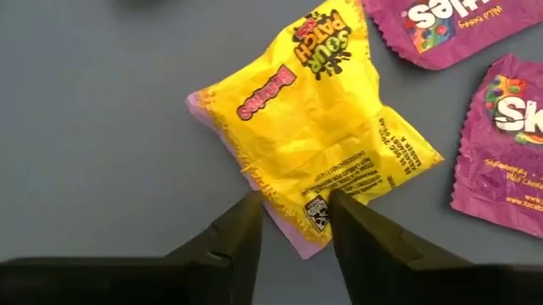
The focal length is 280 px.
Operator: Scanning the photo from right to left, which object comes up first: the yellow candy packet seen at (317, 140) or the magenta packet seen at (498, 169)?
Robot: the magenta packet
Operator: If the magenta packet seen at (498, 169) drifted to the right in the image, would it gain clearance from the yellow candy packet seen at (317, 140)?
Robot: yes
